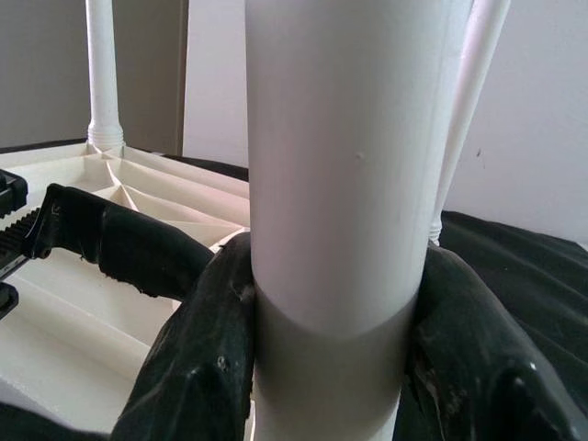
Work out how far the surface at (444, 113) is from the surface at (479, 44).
approximately 0.396 m

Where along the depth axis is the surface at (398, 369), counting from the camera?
approximately 0.074 m

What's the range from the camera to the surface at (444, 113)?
approximately 0.060 m

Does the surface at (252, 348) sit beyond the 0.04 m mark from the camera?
yes

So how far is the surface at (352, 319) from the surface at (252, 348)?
approximately 0.019 m

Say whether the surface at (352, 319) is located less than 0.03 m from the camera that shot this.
no

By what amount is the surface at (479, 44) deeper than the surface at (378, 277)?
approximately 0.320 m

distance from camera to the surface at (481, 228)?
approximately 0.625 m

